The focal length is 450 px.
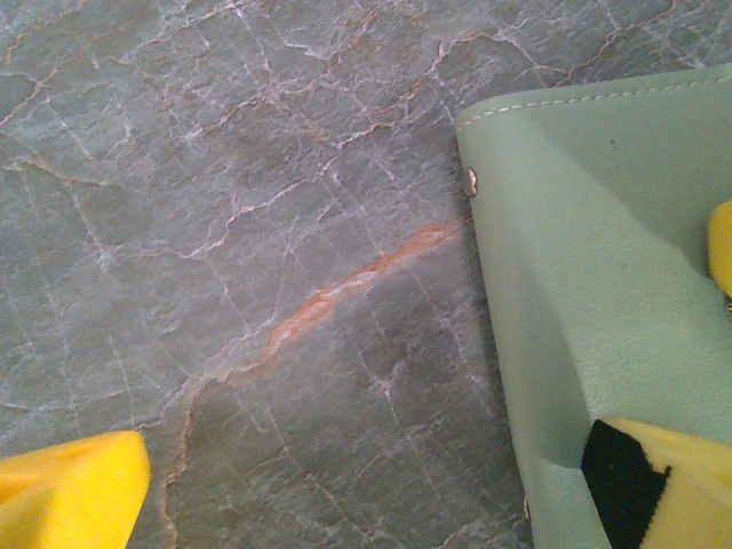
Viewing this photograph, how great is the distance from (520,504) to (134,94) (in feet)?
0.47

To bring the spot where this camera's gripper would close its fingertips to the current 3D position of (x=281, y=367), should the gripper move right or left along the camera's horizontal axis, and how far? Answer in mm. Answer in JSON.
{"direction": "left", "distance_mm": 20}

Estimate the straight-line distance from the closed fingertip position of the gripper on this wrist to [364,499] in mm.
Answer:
21

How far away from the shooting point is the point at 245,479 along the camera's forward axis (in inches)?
4.21

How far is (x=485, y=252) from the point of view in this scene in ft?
0.34

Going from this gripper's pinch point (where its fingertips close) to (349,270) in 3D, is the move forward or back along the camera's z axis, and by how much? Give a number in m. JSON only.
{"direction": "forward", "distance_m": 0.018}

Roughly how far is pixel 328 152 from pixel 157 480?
0.09 m

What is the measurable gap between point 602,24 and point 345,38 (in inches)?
2.62

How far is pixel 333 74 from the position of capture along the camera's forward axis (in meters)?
0.12

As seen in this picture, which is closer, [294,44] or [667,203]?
[667,203]

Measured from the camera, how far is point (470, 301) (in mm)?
109

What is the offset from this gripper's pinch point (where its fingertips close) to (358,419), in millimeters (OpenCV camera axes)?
(-2, -1, 13)

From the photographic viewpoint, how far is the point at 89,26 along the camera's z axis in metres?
0.13

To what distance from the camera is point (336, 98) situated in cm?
11.8

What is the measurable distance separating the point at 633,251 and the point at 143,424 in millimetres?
122

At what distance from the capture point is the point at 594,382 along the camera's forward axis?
0.313 ft

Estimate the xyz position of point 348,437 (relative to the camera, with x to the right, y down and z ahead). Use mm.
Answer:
(-3, 38, 107)

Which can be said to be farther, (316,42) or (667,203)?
(316,42)

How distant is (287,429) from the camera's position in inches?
4.24

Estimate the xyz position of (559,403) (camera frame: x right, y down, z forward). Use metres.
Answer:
(0.043, 0.027, 0.096)

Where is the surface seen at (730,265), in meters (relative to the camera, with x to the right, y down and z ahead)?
(0.073, -0.002, 0.088)

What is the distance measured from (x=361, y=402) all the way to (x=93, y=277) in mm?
76

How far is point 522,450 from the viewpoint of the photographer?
3.90 inches

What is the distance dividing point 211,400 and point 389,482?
0.05 m
